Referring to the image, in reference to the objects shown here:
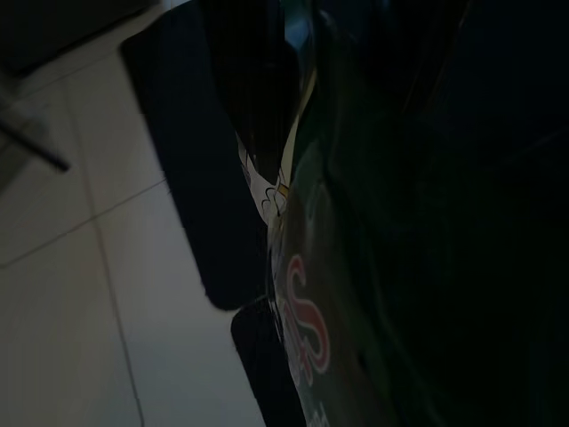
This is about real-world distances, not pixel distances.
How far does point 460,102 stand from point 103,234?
0.757 meters

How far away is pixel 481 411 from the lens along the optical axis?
61mm

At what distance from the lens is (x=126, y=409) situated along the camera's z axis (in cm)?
55.3

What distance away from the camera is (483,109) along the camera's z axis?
0.227 feet

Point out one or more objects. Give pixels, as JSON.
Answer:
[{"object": "dark green bottle", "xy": [373, 268]}]

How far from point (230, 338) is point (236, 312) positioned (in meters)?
0.040

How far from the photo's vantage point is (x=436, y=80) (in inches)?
2.71

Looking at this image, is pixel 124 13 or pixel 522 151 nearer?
pixel 522 151

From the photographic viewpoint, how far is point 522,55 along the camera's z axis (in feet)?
0.222

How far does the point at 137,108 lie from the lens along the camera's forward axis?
0.793 m

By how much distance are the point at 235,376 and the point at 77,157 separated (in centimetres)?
59.7

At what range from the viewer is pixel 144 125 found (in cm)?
77.3

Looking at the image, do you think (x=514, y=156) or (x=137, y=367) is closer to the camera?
(x=514, y=156)

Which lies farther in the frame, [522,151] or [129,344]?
[129,344]

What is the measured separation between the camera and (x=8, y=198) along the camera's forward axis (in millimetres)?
796

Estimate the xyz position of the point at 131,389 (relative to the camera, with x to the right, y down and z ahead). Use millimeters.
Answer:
(-248, 274, 564)

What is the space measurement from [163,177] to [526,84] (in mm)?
718

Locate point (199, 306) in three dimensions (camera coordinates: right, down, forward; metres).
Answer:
(-0.142, 0.145, 0.589)
